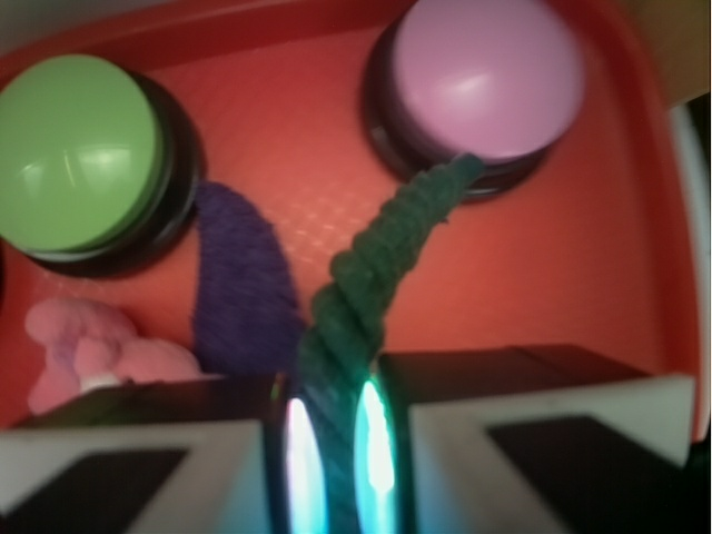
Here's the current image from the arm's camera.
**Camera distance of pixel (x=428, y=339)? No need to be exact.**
approx. 16 cm

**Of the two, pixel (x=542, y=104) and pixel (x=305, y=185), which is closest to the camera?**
pixel (x=542, y=104)

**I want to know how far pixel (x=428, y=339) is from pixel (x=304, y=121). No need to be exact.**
approx. 11 cm

